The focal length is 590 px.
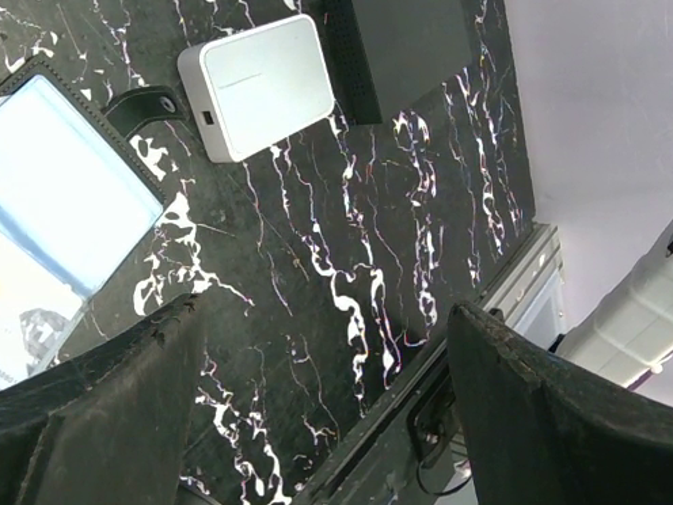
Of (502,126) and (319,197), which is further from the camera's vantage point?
(502,126)

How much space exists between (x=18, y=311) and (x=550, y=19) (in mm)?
623

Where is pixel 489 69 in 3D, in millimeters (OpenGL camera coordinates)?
(169, 203, -645)

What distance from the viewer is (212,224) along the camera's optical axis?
370 millimetres

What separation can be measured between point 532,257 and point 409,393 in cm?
30.8

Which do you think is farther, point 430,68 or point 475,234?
point 475,234

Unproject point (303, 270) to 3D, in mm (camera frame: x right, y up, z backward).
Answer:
(-25, -13, -439)

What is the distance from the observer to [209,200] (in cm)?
36.6

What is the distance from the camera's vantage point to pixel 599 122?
686 millimetres

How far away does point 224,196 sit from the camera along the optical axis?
0.376m

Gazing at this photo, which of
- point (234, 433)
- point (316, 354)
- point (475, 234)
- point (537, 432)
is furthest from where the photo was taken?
point (475, 234)

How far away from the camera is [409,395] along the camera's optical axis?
563 millimetres

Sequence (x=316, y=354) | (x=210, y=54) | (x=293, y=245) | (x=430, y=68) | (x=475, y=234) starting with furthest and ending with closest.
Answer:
(x=475, y=234)
(x=430, y=68)
(x=316, y=354)
(x=293, y=245)
(x=210, y=54)

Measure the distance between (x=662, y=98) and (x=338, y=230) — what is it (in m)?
0.420

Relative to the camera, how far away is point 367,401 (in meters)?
0.514

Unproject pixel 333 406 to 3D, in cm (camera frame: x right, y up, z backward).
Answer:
(-0.3, -12.4, -47.9)

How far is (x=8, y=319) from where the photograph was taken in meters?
0.267

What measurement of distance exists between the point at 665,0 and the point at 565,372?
638 mm

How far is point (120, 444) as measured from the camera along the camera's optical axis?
9.2 centimetres

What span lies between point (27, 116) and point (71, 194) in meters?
0.042

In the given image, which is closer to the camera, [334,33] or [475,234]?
[334,33]

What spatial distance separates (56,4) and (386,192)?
300mm

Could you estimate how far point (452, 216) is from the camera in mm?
604
